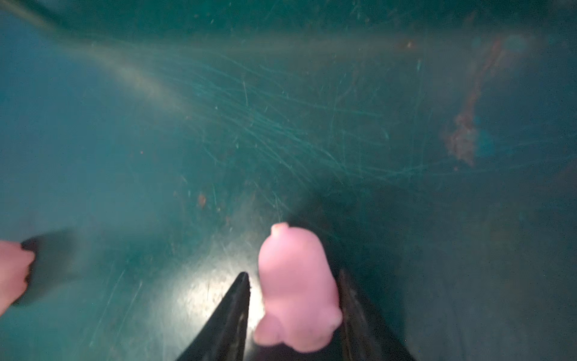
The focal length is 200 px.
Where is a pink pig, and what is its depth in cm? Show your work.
Pixel: (301, 320)
Opposite edges: (261, 285), (337, 290)
Apparent size = sqrt((337 - 261)^2 + (290 - 285)^2) = 76 px
Real size ≈ 3.2 cm
Depth = focal length * real size / apparent size = 200 * 3.2 / 76 = 8.4 cm
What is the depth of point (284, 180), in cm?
10.8
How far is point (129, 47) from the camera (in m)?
0.14
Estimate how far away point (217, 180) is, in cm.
11.7
